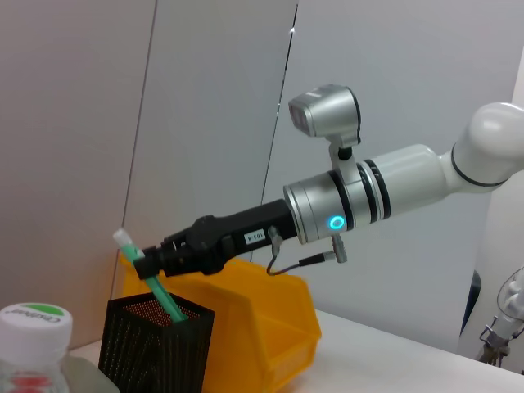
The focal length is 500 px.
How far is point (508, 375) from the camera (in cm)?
75.9
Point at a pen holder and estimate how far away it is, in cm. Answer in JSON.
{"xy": [151, 354], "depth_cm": 42.1}
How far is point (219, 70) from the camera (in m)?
0.756
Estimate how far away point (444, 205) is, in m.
0.865
